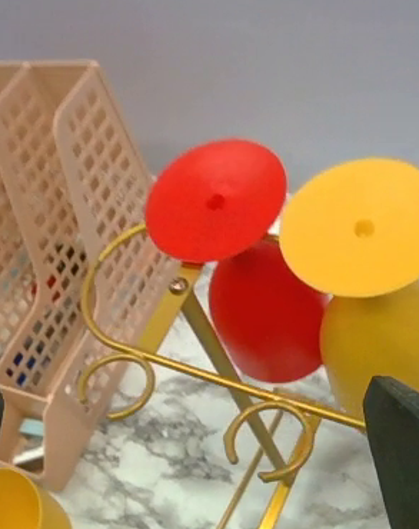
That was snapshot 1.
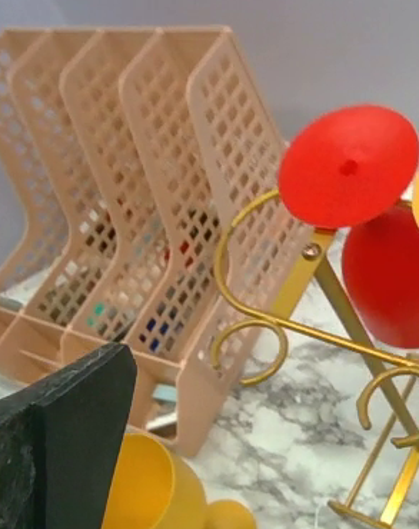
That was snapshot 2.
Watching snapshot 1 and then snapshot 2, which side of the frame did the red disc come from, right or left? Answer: left
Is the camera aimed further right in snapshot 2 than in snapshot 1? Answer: no
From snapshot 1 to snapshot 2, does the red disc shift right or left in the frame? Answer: right
